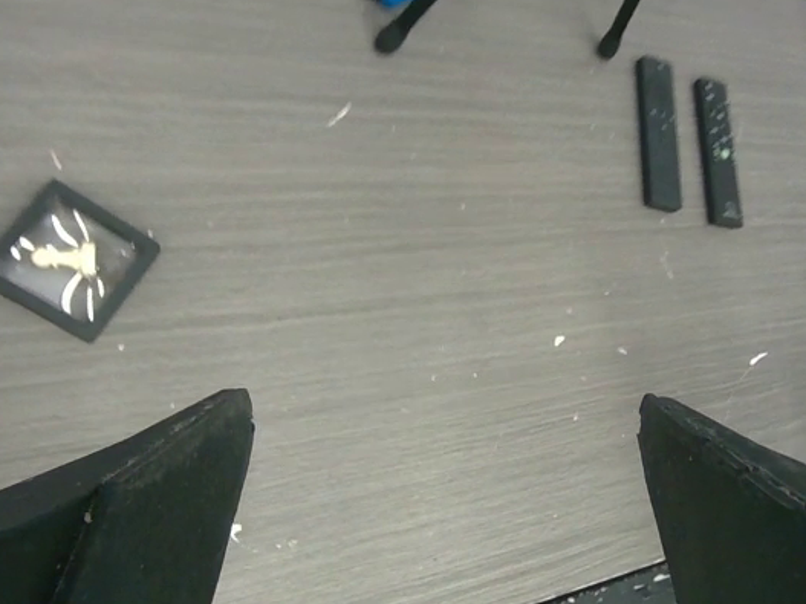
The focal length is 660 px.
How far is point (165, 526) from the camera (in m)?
0.105
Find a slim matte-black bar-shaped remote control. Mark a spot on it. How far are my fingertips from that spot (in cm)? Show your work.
Where the fingertips would meet: pixel (441, 402), depth: about 14.9 cm
Slim matte-black bar-shaped remote control: pixel (710, 89), depth: about 66.6 cm
Ahead = object depth - fingertip depth = 66.6 - 14.9 = 51.7 cm
Right of the fingertips: about 26.1 cm
Down from the fingertips: about -25.3 cm
Distance = sqrt(ahead^2 + right^2 + down^2) = sqrt(51.7^2 + 26.1^2 + (-25.3)^2) = 63.2 cm
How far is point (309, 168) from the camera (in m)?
0.465
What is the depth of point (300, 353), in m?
0.438
